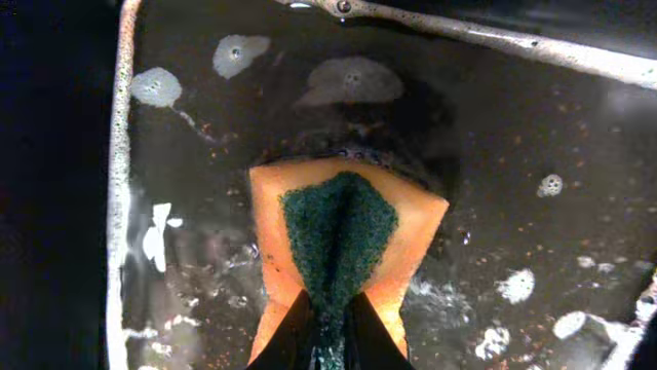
What is the direct line distance between the surface at (364, 287) and the surface at (85, 82)? Reply in plain English. Around 10 cm.
Estimate how far the surface at (487, 226) lies from the spot @ (339, 222) in the physical scene. Reply in plain English. Around 5 cm.
What's the distance from my viewpoint to the surface at (462, 26)? Reply in plain English. The surface at (462, 26) sits about 9 cm away.
What's the z-distance of the spot @ (339, 222) from the camera? Reply in plain English. 8 cm from the camera.
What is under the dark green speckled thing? An orange piece, which looks like a cloth or sponge, is under it.
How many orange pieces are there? Just one.
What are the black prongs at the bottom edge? They look like the fingers of the gripper.
